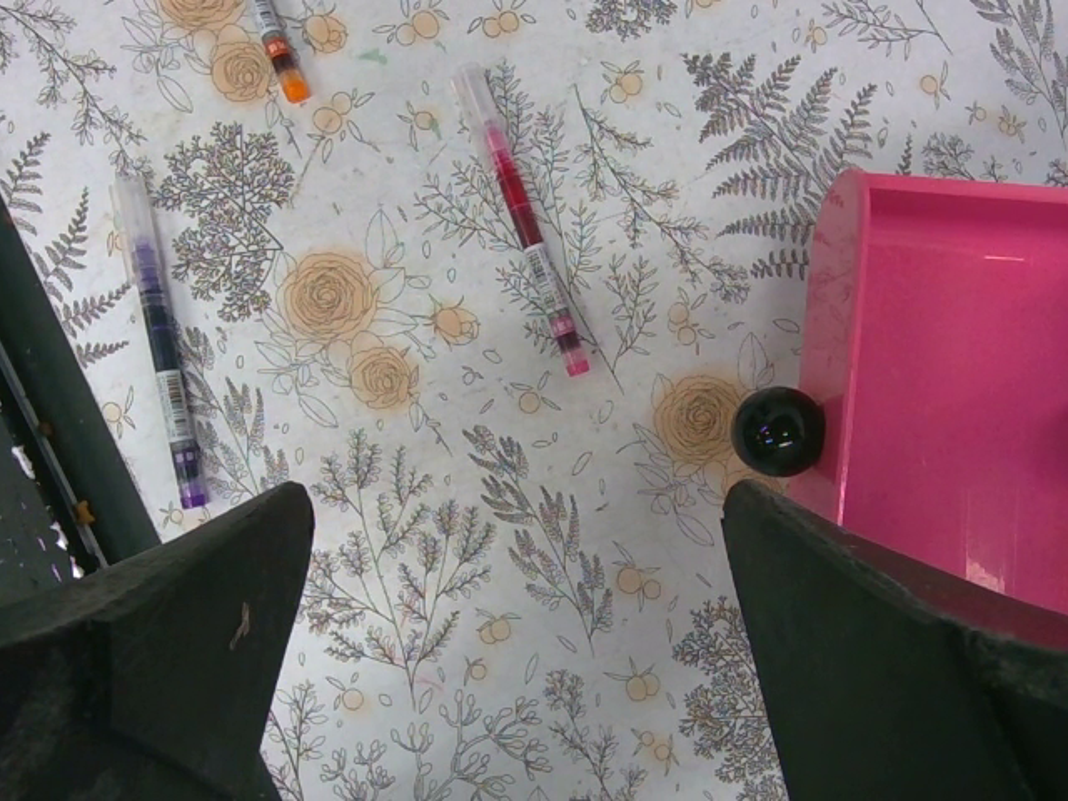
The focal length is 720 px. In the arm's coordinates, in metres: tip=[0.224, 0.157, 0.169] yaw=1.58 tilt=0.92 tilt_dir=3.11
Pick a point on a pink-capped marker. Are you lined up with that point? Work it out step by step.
Pink-capped marker: at (481, 115)
Where the gripper would land if it went straight down: (501, 469)
Gap right in the image ≈ -0.009 m
Gap up in the image ≈ 0.152 m
Image right, in the arm's axes = (cos(yaw), sin(yaw)) = (cos(1.58), sin(1.58)) = (-0.009, 1.000)
Image up, in the arm's axes = (-sin(yaw), cos(yaw)) = (-1.000, -0.009)
Move = gap right × image right + gap up × image up = -0.009 × (-0.009, 1.000) + 0.152 × (-1.000, -0.009) = (-0.152, -0.010) m
Target = tip + move = (0.224, 0.157) + (-0.152, -0.010) = (0.072, 0.147) m
Length of the move = √((-0.152)² + (-0.010)²) = 0.152 m
Lined up (within 0.02 m)? 0.152 ≥ 0.02, so no
